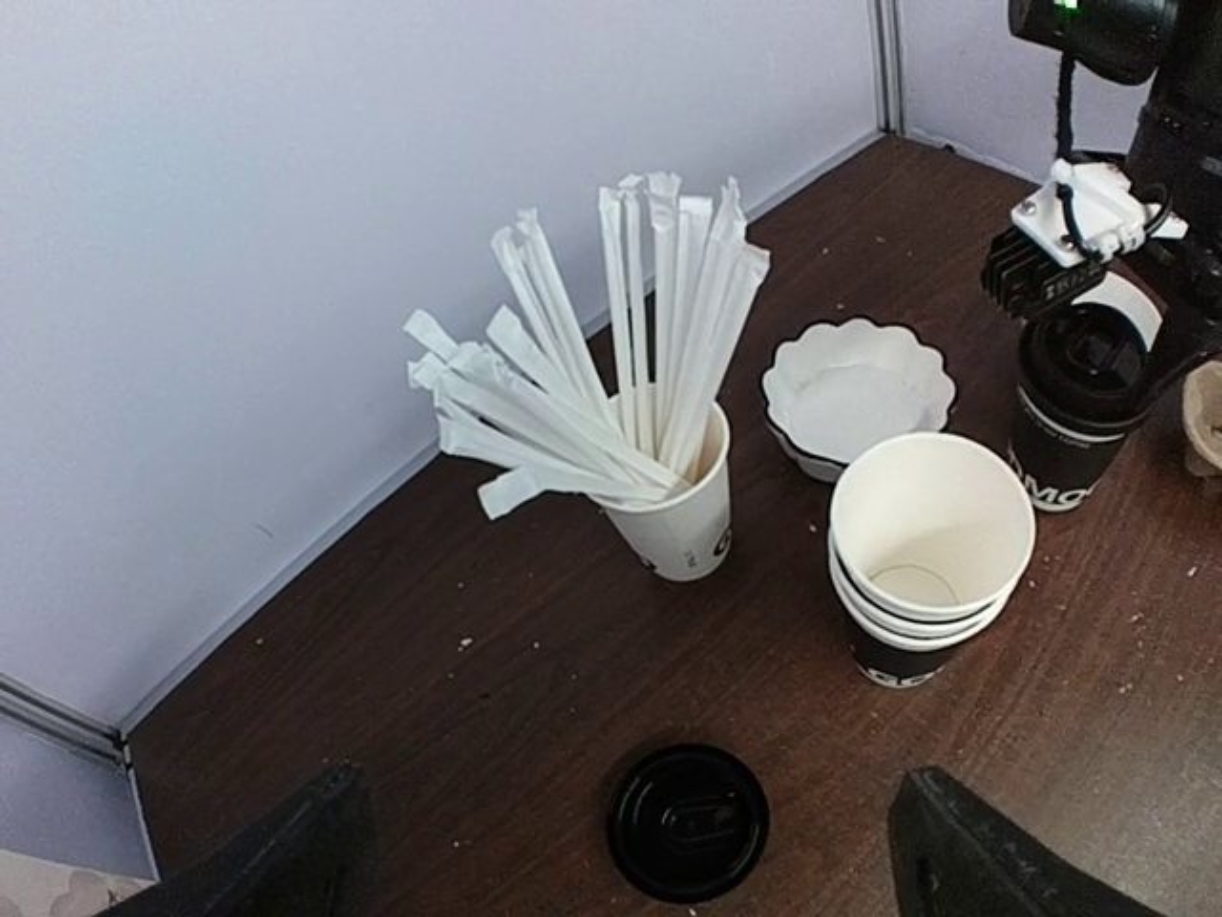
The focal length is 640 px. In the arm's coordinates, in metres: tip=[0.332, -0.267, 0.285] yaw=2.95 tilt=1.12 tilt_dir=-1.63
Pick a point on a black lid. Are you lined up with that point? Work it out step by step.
Black lid: pixel (690, 810)
Where the gripper would land, going straight down: (765, 880)
Error right in the picture: about -0.038 m
Error up in the picture: about 0.043 m
Picture right, in the arm's axes = (cos(yaw), sin(yaw)) = (cos(2.95), sin(2.95)) = (-0.982, 0.190)
Picture up, in the arm's axes = (-sin(yaw), cos(yaw)) = (-0.190, -0.982)
Move = error right * picture right + error up * picture up = -0.038 * (-0.982, 0.190) + 0.043 * (-0.190, -0.982) = (0.029, -0.049) m
Target = tip + move = (0.332, -0.267) + (0.029, -0.049) = (0.361, -0.316) m
Distance to move = sqrt(0.029^2 + (-0.049)^2) = 0.057 m
Lined up (within 0.02 m)? 0.057 >= 0.02, so no
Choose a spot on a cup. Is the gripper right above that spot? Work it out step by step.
Cup: pixel (930, 514)
Where the gripper would land, going straight down: (765, 880)
Error right in the picture: about 0.102 m
Error up in the picture: about 0.145 m
Picture right, in the arm's axes = (cos(yaw), sin(yaw)) = (cos(2.95), sin(2.95)) = (-0.982, 0.190)
Picture up, in the arm's axes = (-sin(yaw), cos(yaw)) = (-0.190, -0.982)
Move = error right * picture right + error up * picture up = 0.102 * (-0.982, 0.190) + 0.145 * (-0.190, -0.982) = (-0.128, -0.123) m
Target = tip + move = (0.332, -0.267) + (-0.128, -0.123) = (0.204, -0.390) m
Distance to move = sqrt((-0.128)^2 + (-0.123)^2) = 0.178 m
Lined up (within 0.02 m)? 0.178 >= 0.02, so no
